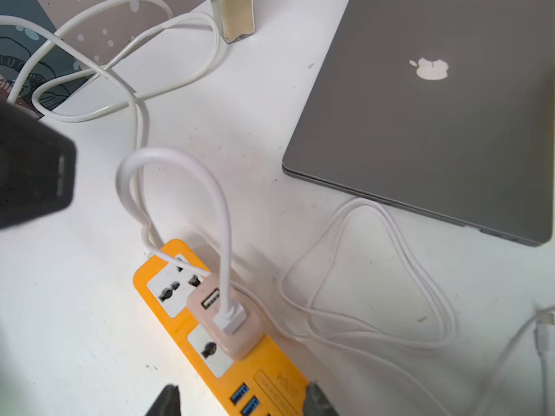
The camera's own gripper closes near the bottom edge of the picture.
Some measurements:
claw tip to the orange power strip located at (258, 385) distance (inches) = 3.6
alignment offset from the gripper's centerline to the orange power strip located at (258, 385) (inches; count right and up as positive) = 0.5, -2.8
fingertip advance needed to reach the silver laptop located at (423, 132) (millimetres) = 216
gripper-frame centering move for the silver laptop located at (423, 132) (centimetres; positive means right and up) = 17.0, 5.0
